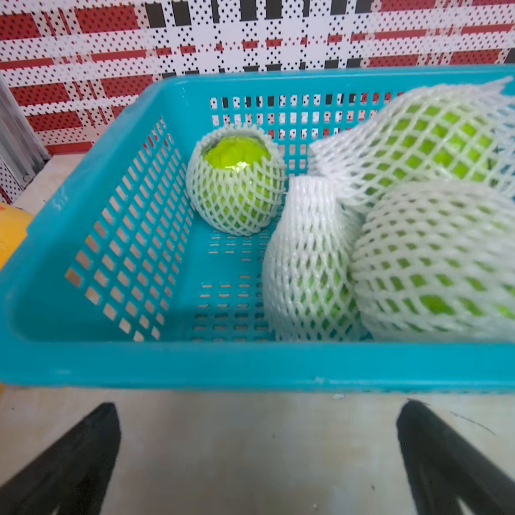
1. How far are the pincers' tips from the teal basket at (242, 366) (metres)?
About 0.024 m from the teal basket at (242, 366).
